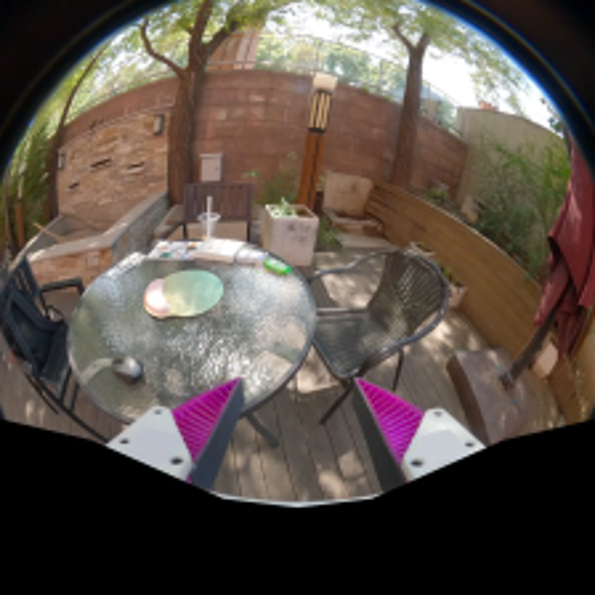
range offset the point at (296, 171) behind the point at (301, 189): 85 cm
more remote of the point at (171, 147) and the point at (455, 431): the point at (171, 147)
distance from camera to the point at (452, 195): 409 cm
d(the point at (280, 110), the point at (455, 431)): 384 cm
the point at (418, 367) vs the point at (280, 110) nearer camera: the point at (418, 367)
